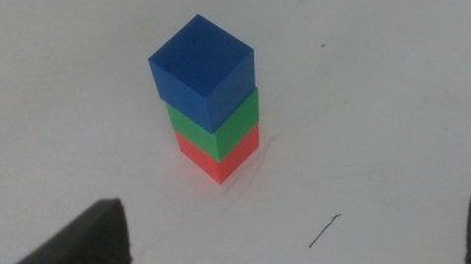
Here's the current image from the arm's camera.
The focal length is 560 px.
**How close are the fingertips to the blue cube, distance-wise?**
About 27.8 cm.

